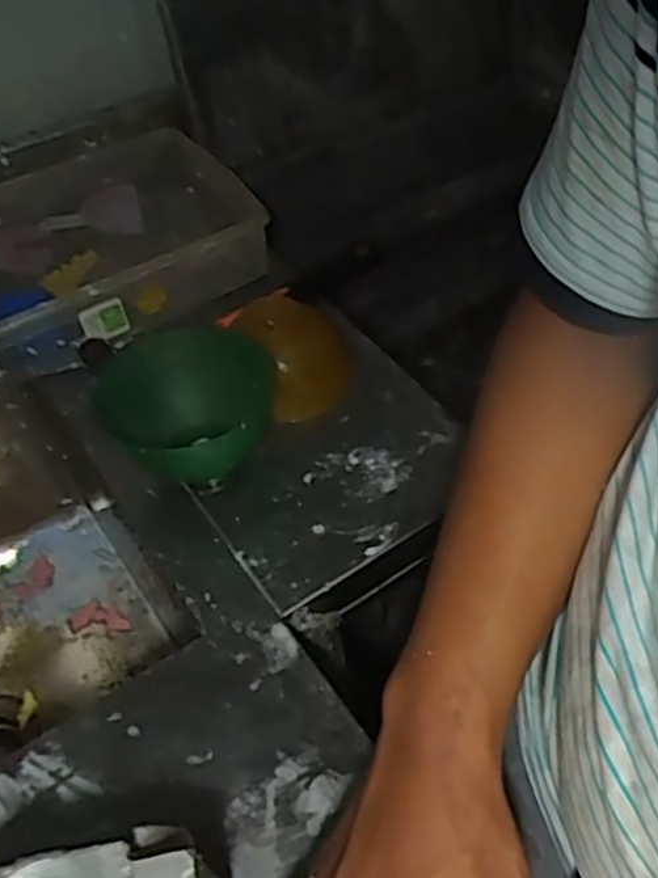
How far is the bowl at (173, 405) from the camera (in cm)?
61.9
